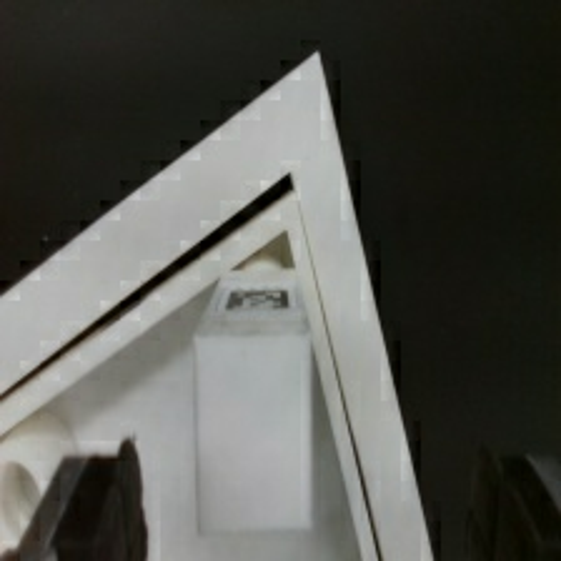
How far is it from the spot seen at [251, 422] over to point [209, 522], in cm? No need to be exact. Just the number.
2
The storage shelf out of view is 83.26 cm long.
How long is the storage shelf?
The storage shelf is 83.26 cm long.
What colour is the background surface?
Black
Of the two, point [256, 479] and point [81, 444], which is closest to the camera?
point [256, 479]
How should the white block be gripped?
Gently, by two opposite sides.
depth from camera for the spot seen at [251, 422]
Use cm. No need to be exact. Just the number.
11
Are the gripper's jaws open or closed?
The gripper's jaws are open.
